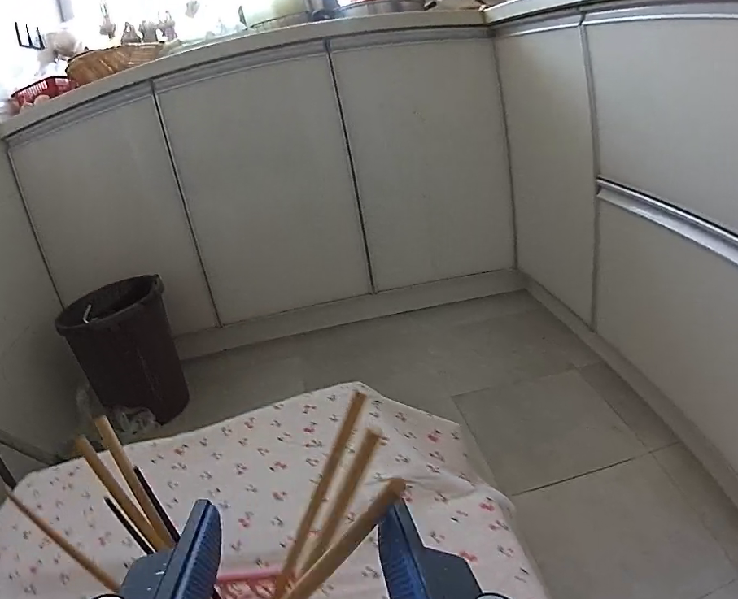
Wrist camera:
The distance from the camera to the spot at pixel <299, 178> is 115.5cm.
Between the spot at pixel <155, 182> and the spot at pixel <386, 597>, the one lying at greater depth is the spot at pixel <155, 182>.
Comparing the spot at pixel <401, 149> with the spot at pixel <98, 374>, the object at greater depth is the spot at pixel <401, 149>.
